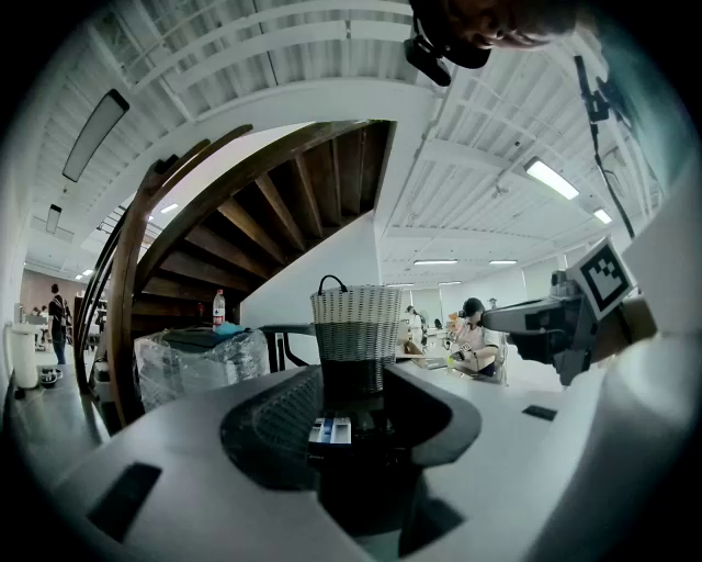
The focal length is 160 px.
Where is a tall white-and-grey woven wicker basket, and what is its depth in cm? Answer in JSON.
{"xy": [357, 321], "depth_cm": 60.9}
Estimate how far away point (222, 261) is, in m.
1.271
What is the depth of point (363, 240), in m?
2.184
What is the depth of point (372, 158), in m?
1.393
